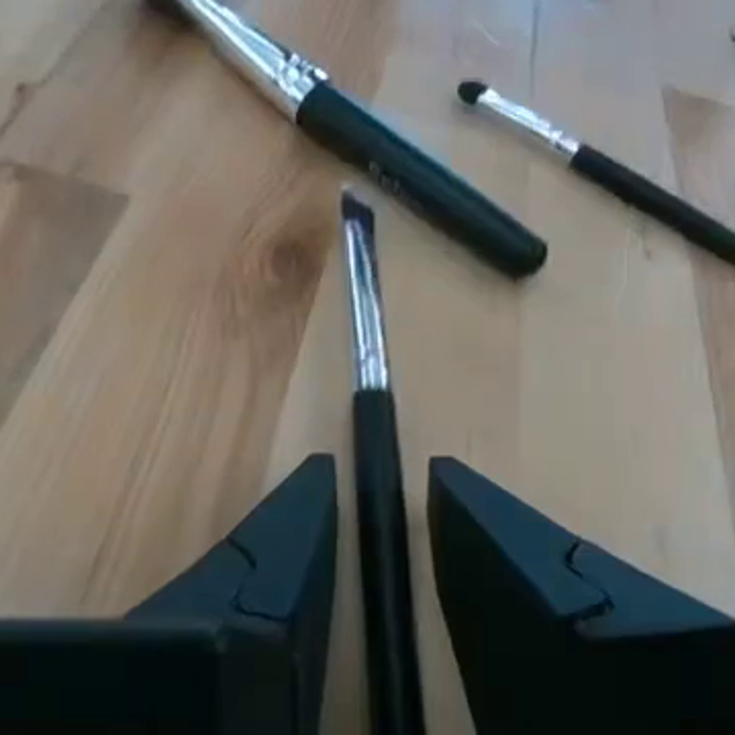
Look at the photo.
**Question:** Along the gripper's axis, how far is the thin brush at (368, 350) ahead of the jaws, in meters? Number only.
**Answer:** 0.025

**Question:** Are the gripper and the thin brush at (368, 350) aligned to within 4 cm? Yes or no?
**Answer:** Yes.

